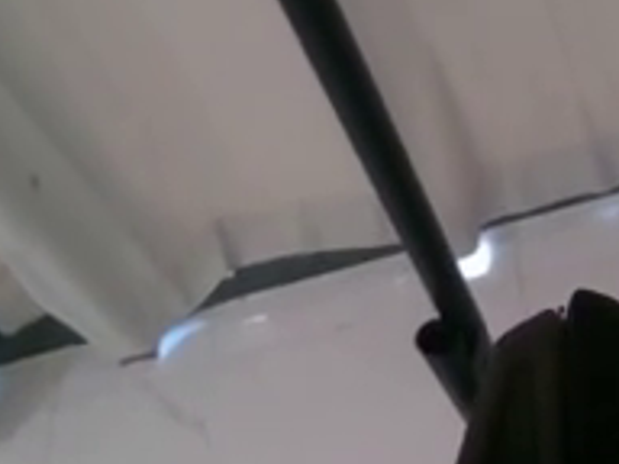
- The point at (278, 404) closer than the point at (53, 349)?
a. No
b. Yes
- b
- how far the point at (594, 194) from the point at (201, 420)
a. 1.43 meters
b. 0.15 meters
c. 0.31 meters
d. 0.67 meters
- d
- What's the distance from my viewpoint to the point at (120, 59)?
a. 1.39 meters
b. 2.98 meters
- a
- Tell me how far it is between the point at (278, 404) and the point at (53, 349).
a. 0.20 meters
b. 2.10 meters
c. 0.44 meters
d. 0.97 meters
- c
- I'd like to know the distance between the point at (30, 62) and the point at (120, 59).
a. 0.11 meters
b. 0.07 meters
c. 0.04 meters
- a
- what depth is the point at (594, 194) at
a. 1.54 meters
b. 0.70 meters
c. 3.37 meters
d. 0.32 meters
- a
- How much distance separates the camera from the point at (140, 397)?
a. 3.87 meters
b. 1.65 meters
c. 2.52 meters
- b
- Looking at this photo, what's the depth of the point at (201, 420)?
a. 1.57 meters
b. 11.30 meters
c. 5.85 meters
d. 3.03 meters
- a
